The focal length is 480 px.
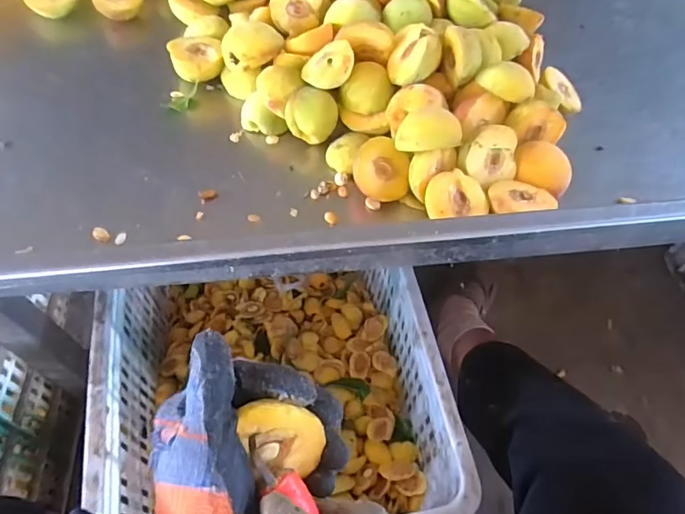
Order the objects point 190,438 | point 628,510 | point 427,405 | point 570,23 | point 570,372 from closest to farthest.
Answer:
point 190,438
point 628,510
point 427,405
point 570,23
point 570,372

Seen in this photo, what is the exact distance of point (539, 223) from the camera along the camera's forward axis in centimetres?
42.3

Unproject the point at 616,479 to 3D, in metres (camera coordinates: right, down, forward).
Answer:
(0.232, 0.188, 0.409)

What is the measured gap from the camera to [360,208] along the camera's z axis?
1.601 ft

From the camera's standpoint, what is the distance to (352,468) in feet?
1.98

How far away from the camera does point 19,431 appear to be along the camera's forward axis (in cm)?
57.1

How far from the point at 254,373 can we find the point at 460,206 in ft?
0.85

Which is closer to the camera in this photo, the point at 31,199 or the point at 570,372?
the point at 31,199

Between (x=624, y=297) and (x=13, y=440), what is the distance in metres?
0.96

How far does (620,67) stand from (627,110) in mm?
84

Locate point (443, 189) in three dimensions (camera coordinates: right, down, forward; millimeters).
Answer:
(94, -63, 453)

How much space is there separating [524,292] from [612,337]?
16.7 centimetres

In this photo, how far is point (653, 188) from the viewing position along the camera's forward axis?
1.650 feet

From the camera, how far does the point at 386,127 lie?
1.671 feet

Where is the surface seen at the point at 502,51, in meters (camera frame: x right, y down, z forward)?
(0.182, -0.234, 0.552)

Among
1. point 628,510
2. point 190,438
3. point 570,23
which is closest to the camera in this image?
point 190,438

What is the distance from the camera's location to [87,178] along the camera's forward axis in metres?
0.49

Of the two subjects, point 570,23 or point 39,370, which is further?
point 570,23

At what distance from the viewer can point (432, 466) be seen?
550 mm

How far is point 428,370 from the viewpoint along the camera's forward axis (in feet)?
1.73

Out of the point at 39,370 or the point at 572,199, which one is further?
the point at 39,370

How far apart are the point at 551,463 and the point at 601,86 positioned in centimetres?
45.3

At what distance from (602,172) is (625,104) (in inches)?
5.13
